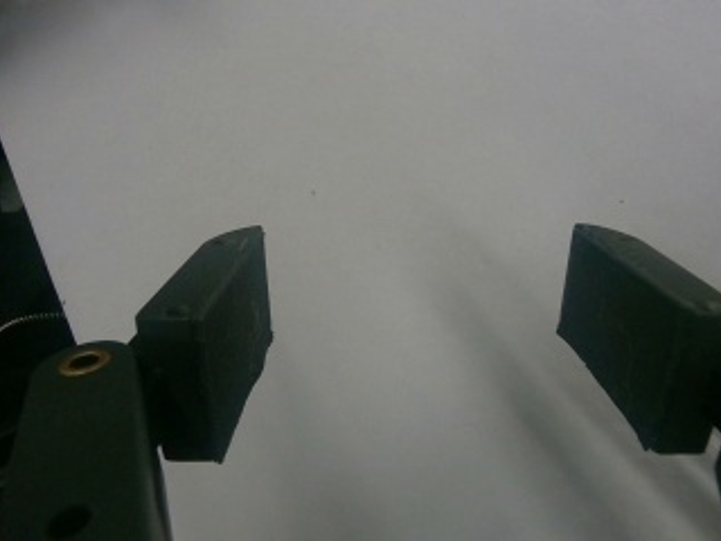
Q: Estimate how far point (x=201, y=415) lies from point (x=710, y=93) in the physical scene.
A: 0.187 meters
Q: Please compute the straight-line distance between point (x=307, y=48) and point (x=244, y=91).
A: 0.036 meters
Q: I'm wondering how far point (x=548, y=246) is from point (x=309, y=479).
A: 0.106 meters
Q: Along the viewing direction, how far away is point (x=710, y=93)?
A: 0.161 meters
